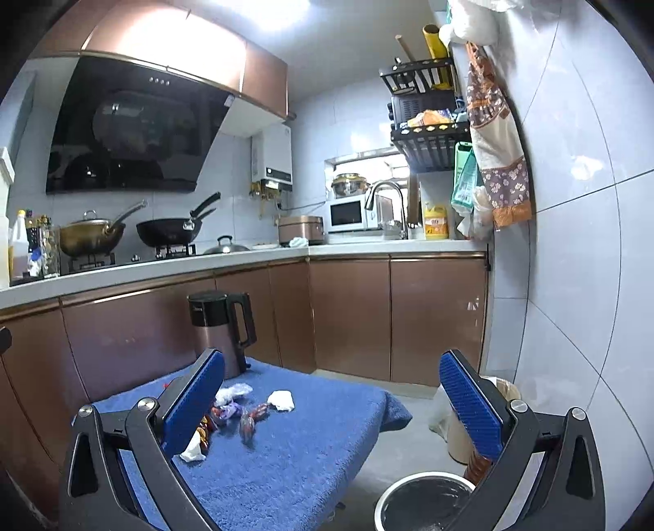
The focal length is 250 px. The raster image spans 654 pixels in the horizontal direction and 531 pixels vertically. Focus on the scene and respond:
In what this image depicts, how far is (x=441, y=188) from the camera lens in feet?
4.798

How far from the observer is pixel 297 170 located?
196.5cm

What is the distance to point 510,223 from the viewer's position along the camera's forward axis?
0.628m

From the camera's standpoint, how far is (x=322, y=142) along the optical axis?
1.847 metres

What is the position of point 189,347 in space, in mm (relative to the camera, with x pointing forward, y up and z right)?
(735, -235, -483)

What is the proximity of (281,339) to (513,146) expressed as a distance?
4.070ft

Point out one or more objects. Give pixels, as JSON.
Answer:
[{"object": "round bin", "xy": [425, 505]}, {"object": "tiled wall", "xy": [572, 286]}]

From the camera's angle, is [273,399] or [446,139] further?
[446,139]

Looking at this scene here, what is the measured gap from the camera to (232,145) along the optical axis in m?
1.518

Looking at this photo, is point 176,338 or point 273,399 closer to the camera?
point 273,399

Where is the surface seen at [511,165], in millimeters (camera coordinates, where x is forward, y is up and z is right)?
(601, 361, 575)

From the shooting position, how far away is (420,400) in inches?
45.41

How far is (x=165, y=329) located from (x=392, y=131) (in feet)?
4.019

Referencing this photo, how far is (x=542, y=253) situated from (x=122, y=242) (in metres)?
1.725

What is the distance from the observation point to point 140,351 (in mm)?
571

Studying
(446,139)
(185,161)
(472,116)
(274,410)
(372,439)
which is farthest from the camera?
(185,161)

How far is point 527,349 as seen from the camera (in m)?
0.673

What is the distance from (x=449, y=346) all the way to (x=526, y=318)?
419 mm
